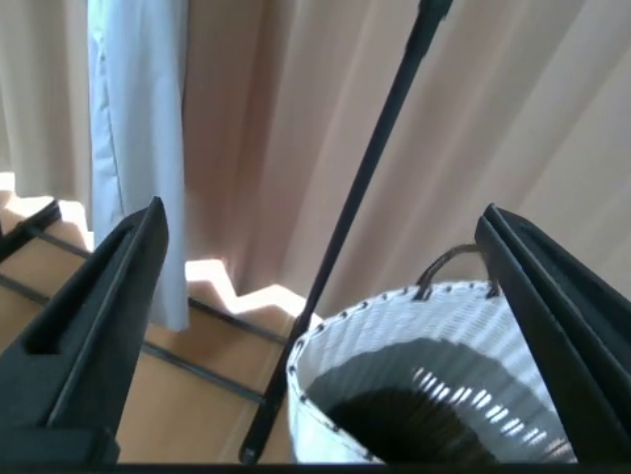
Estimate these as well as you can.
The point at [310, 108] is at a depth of 793 mm.
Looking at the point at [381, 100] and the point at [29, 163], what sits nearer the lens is the point at [381, 100].
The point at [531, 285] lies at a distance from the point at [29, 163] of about 1187 mm.
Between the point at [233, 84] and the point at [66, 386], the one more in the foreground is the point at [66, 386].
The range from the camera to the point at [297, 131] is 825 mm.
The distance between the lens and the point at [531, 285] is 123 mm.
